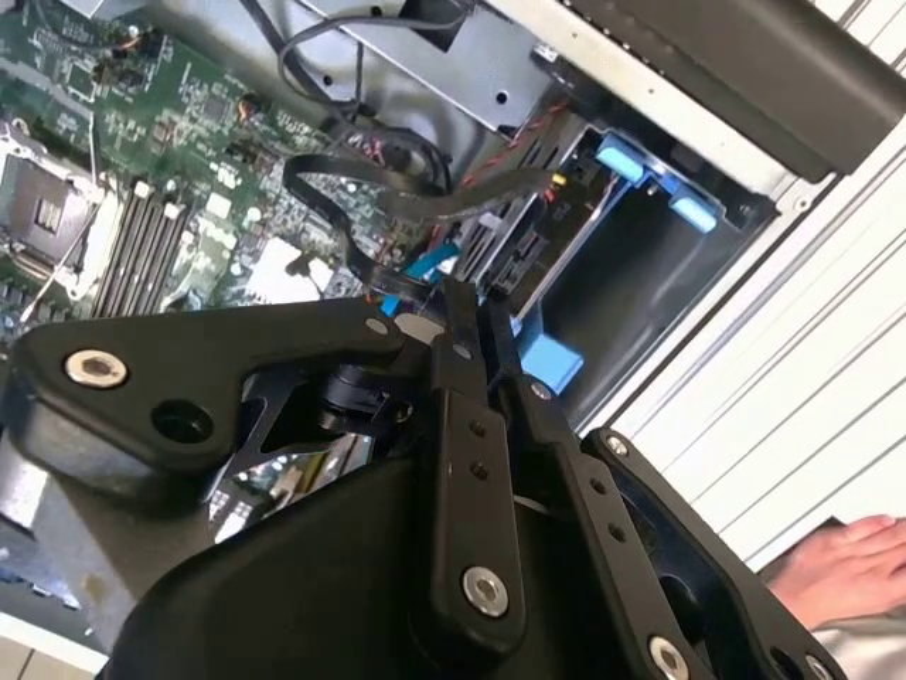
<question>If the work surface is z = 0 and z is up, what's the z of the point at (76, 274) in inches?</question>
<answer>It's 0.0 inches up.</answer>
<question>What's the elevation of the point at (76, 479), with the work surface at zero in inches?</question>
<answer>It's 11.6 inches up.</answer>
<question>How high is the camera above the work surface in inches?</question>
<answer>The camera is at 13.5 inches.</answer>
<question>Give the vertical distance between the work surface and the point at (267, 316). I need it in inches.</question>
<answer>It's 10.1 inches up.</answer>
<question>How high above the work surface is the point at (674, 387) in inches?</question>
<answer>Its height is 0.0 inches.</answer>
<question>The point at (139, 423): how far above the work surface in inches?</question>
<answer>It's 11.5 inches up.</answer>
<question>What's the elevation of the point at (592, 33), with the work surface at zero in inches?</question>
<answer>It's 6.1 inches up.</answer>
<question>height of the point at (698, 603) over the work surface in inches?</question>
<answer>It's 10.9 inches up.</answer>
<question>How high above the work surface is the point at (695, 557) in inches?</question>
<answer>It's 10.7 inches up.</answer>
